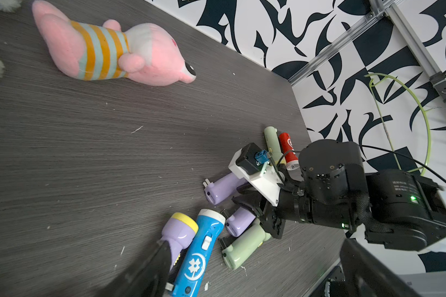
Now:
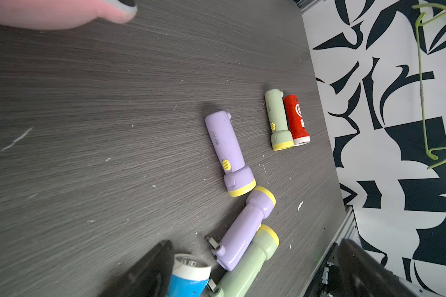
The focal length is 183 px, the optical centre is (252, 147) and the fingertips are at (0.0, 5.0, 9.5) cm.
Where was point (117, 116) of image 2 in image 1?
[177, 127]
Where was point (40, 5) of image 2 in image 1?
[163, 74]
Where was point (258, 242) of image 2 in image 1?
[259, 223]
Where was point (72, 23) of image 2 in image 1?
[168, 83]
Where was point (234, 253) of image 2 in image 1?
[240, 223]
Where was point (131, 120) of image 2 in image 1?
[183, 131]
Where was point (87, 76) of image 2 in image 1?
[166, 107]
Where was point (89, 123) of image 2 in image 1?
[164, 128]
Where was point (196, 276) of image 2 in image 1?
[215, 217]
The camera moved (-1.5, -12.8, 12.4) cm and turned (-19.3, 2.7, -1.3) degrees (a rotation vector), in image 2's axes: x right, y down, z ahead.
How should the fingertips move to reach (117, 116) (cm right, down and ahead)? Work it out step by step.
In image 1: (177, 127)
Lens distortion: small
With the camera's turn undone = (177, 127) rotated by (19.3, -2.7, 1.3) degrees = (159, 56)
Disparity in y = 56 - 116 = -60 px
Pixels from centre = 56 - 147 = -91 px
Depth = (focal length * move down - pixels from centre * move ahead) / disparity = (183 * (-12.8) - (-91) * 12.4) / (-60) = (-2342.4 - (-1128.4)) / (-60) = -1214 / (-60) = 20.2 cm
Right of the camera: about -15.1 cm
Down from the camera: about -3.2 cm
From the fingertips = (right, down, depth) - fingertips = (-15.1, -3.2, 20.2) - (0.0, 5.0, 9.5) = (-15.1, -8.2, 10.7) cm
Between the fingers? no
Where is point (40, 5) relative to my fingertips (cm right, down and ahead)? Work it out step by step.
In image 1: (163, 74)
Lens distortion: small
With the camera's turn undone = (163, 74) rotated by (19.3, -2.7, 1.3) degrees = (132, -19)
Disparity in x = 132 - 40 = 92 px
Pixels from centre = 132 - 252 = -120 px
Depth = (focal length * move right - pixels from centre * move ahead) / disparity = (183 * (-1.5) - (-120) * 12.4) / 92 = (-274.5 - (-1488)) / 92 = 1213.5 / 92 = 13.2 cm
Right of the camera: about -15.4 cm
Down from the camera: about -9.6 cm
From the fingertips = (right, down, depth) - fingertips = (-15.4, -9.6, 13.2) - (0.0, 5.0, 9.5) = (-15.4, -14.6, 3.7) cm
Between the fingers? no
